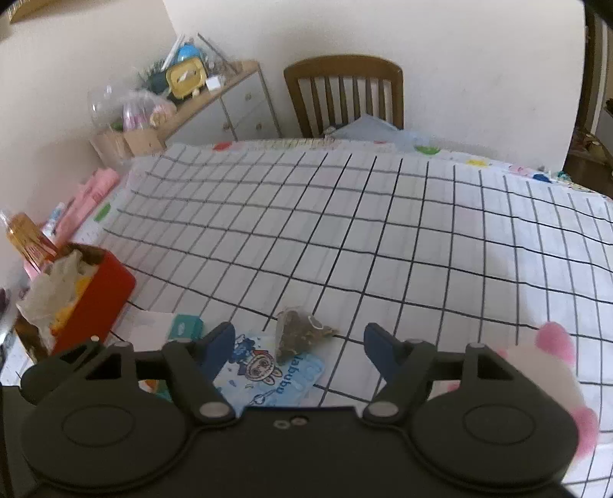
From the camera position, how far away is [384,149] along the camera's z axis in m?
0.40

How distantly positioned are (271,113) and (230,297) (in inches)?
40.86

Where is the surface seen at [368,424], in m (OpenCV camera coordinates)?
(0.015, 0.035, 0.052)

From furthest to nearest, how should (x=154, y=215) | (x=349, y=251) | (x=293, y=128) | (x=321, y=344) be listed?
(x=293, y=128) → (x=154, y=215) → (x=349, y=251) → (x=321, y=344)

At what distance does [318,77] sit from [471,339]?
3.295 ft

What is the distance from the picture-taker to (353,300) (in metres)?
0.26

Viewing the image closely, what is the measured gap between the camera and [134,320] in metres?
0.30

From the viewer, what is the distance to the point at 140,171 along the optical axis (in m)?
0.56

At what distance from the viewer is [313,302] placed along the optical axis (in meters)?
0.27

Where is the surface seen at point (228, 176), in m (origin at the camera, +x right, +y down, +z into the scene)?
(-0.115, -0.138, 0.441)

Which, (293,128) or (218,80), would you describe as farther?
(293,128)

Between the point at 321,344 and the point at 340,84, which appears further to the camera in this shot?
the point at 340,84

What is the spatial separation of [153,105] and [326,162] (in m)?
0.64

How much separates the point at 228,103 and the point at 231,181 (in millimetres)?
588

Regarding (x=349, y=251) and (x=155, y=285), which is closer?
(x=349, y=251)

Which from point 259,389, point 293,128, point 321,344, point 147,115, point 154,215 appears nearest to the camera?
point 259,389

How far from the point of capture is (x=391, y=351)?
0.329 feet

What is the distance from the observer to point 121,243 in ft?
1.35

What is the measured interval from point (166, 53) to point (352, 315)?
1263mm

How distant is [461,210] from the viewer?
11.44 inches

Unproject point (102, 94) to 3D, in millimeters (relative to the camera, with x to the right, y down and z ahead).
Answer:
(-597, -507, 595)

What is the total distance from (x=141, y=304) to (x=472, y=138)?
1162 mm

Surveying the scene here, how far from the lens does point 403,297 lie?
0.25m
